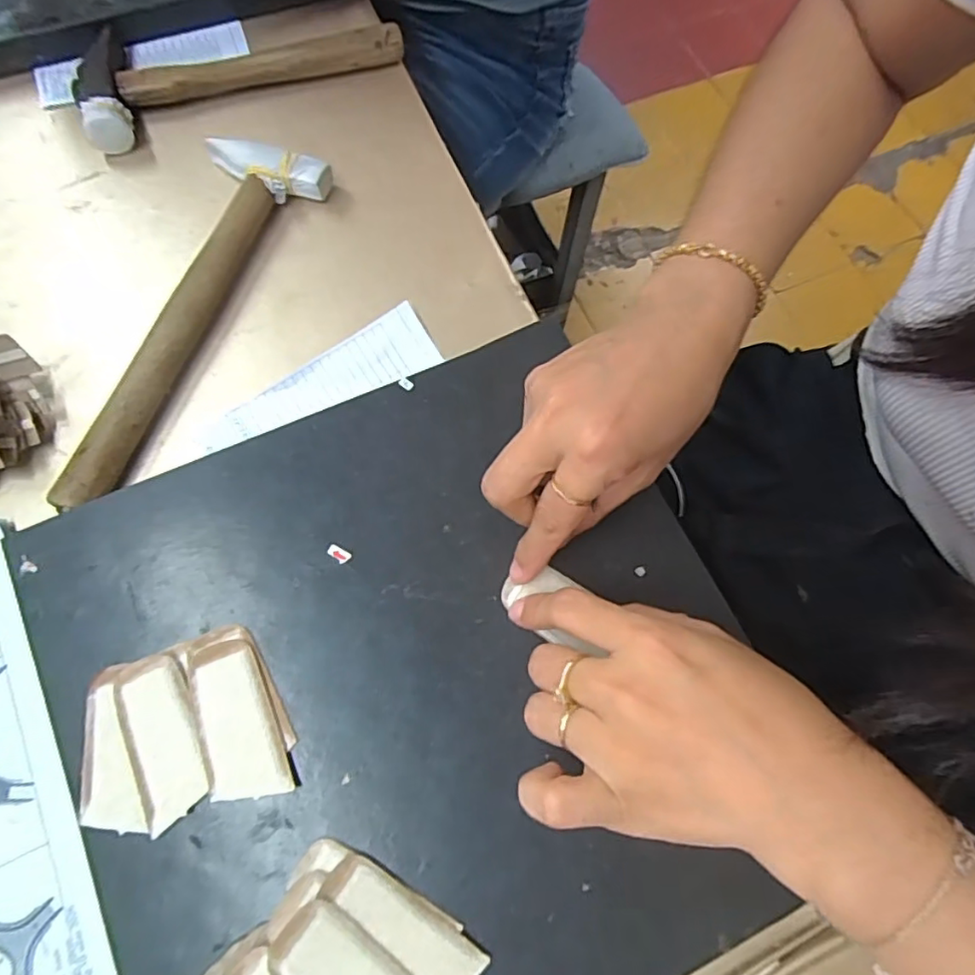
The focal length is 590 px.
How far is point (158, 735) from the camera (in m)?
0.256
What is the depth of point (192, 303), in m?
0.335
